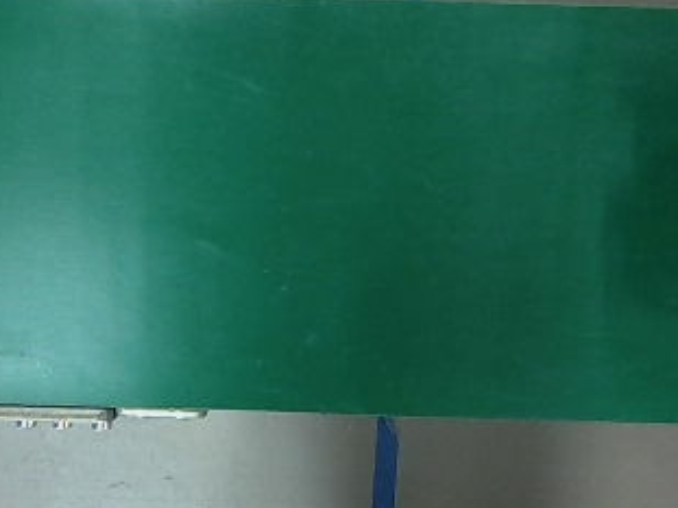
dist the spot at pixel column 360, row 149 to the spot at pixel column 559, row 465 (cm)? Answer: 17.6cm
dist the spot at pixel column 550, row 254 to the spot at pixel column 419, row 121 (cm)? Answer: 6.8cm
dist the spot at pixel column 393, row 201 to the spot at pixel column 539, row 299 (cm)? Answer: 6.5cm
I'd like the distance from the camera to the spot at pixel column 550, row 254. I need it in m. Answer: 0.377m
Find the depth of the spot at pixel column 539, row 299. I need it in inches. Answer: 14.8in
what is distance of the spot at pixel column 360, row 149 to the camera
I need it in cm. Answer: 37.5cm
